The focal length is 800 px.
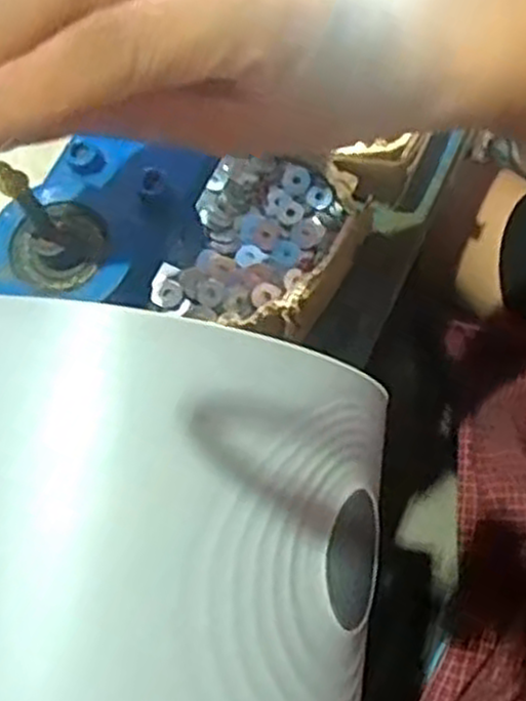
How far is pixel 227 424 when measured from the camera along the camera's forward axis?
20.3 centimetres

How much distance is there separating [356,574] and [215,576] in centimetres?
5.0

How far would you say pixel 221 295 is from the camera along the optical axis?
42.4 cm

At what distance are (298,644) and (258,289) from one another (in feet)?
0.779

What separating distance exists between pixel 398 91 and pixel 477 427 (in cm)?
54.9

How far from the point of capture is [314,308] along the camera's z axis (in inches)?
15.93

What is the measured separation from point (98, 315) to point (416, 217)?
0.291 metres

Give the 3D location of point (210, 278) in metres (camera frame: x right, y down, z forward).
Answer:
(-0.027, -0.040, 0.427)

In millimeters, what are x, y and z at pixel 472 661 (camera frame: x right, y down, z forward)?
(182, 266, 697)

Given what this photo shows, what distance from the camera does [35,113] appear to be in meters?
0.188

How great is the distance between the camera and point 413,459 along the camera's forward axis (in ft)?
3.677

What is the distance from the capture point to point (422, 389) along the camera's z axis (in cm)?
111.1

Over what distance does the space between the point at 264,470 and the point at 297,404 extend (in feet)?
0.067

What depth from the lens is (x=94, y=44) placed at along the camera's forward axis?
0.176m

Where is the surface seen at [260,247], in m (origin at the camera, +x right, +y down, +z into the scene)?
(0.000, -0.057, 0.434)

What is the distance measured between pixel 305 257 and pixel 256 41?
25.2 centimetres

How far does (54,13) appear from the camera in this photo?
0.181m

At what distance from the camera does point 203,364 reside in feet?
0.661
